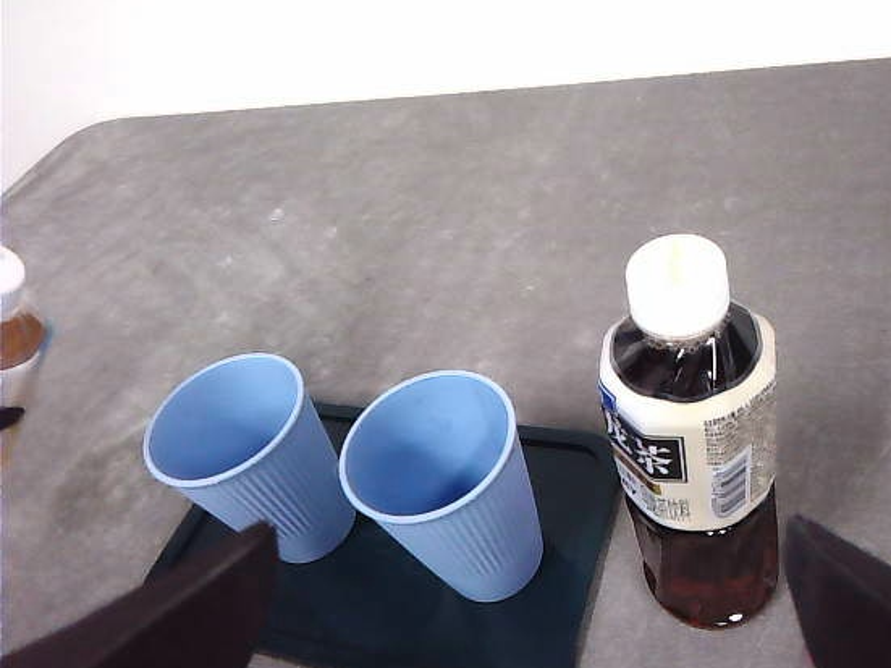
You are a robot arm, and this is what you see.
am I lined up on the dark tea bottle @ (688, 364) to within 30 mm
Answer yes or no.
No

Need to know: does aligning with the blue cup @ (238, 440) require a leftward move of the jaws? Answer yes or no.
Yes

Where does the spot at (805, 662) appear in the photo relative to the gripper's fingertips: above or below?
Below

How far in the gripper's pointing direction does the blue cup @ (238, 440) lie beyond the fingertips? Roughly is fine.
267 mm

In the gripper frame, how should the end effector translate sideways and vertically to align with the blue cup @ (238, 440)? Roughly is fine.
Left 165 mm; down 117 mm

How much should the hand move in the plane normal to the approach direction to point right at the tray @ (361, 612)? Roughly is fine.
Left 92 mm; down 196 mm

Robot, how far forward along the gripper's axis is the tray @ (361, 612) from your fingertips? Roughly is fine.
217 mm

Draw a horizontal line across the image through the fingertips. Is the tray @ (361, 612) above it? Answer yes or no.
No

